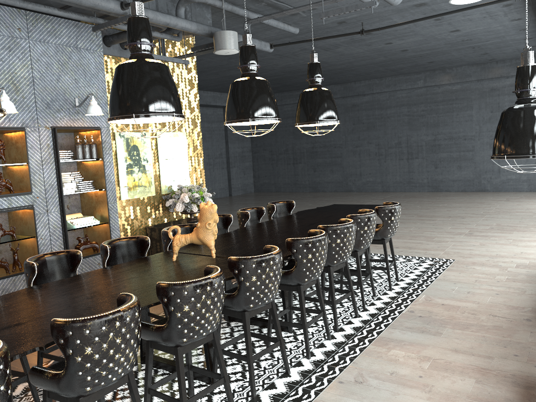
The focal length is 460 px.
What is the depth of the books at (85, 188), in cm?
669.8
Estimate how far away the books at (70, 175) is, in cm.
651.7
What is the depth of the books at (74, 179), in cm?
652.0
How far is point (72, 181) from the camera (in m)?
6.55
